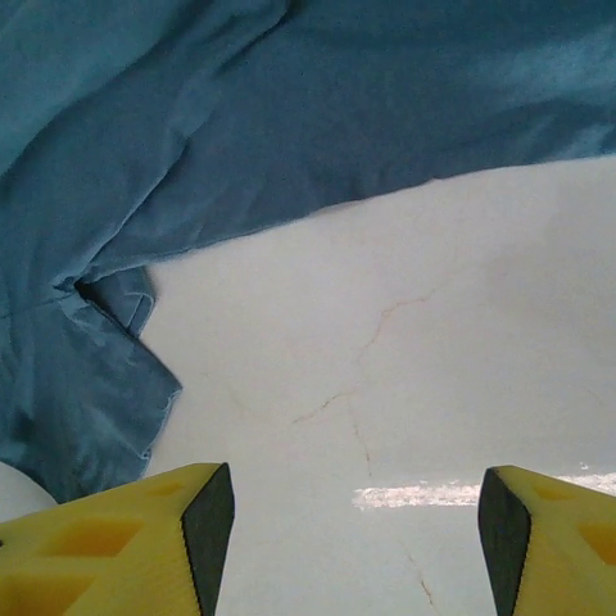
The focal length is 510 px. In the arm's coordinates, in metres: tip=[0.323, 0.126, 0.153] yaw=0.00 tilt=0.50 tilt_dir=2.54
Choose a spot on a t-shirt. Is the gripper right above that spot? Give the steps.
T-shirt: at (198, 128)
Going straight down, the gripper lands at: (487, 329)
Gap right in the image ≈ -0.151 m
Gap up in the image ≈ 0.091 m
Image right, in the arm's axes = (cos(yaw), sin(yaw)) = (cos(0.00), sin(0.00)) = (1.000, 0.000)
Image up, in the arm's axes = (-sin(yaw), cos(yaw)) = (0.000, 1.000)
Move = gap right · image right + gap up · image up = -0.151 · (1.000, 0.000) + 0.091 · (0.000, 1.000) = (-0.151, 0.091) m
Goal = tip + move = (0.323, 0.126) + (-0.151, 0.091) = (0.172, 0.217) m
Length of the move = √((-0.151)² + 0.091²) = 0.176 m
Lined up (within 0.02 m)? 0.176 ≥ 0.02, so no
